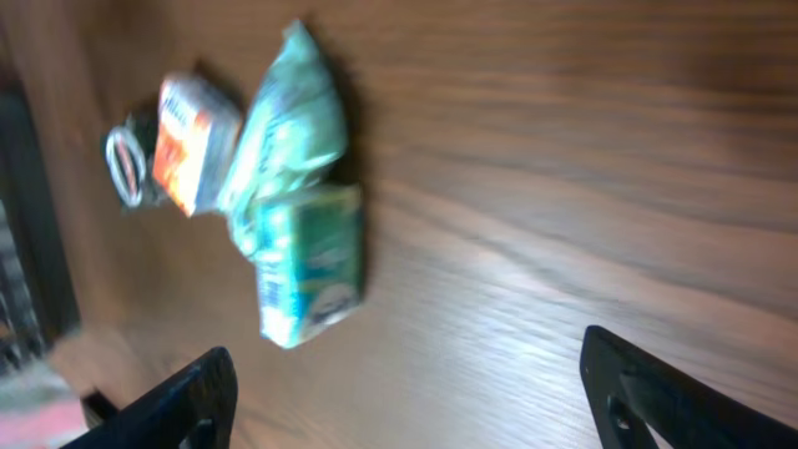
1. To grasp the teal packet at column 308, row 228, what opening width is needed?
5.5 centimeters, roughly.
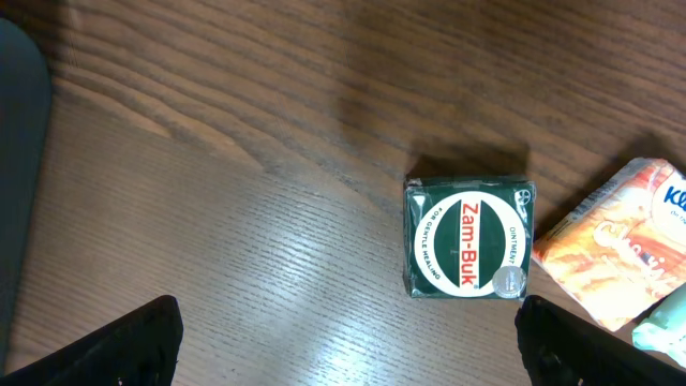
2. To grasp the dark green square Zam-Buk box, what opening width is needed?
6.2 centimeters, roughly.
